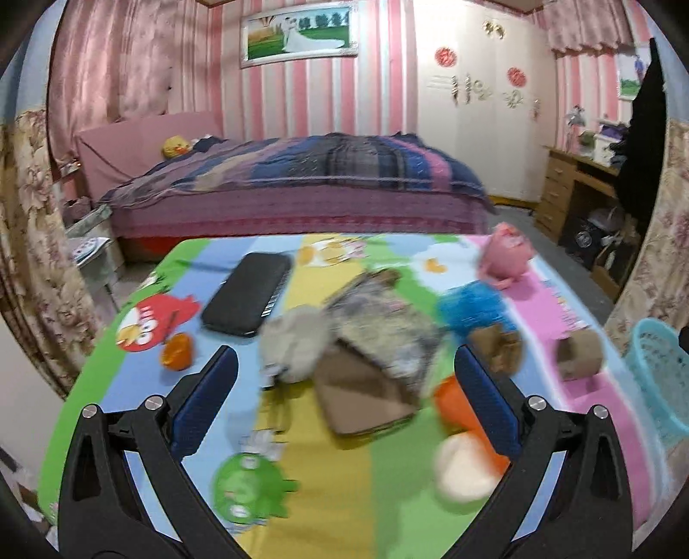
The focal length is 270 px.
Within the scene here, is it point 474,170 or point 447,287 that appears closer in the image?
point 447,287

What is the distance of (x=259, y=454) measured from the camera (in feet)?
0.55

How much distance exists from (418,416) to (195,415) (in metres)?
0.18

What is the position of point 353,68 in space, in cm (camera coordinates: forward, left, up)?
(226.9, -10.2, 224.0)

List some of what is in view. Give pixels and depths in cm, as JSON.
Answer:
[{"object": "grey crumpled wad", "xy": [297, 340], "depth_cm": 24.4}, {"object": "printed packet", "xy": [383, 331], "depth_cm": 24.4}, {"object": "pink plush toy", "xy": [504, 254], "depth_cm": 32.8}, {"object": "blue pompom", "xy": [472, 305], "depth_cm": 24.8}, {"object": "black keyboard case", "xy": [248, 293], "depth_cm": 32.0}, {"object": "cartoon-print tablecloth", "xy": [336, 486], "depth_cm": 14.7}]

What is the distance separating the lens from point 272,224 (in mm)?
1145

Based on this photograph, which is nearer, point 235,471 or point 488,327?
point 235,471

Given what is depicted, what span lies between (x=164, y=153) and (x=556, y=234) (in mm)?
3334

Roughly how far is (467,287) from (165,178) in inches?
62.24

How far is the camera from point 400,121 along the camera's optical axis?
2577 mm

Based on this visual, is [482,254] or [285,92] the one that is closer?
[482,254]

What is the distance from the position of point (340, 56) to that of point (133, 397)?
3.21 m

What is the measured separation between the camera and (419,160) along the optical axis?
41.34 inches

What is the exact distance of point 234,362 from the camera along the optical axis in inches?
4.16

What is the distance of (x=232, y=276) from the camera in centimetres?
34.6

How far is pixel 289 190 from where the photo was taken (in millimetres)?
1064

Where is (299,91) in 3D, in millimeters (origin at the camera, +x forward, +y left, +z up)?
(2443, 507, 2037)

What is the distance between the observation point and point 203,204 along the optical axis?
3.626 feet
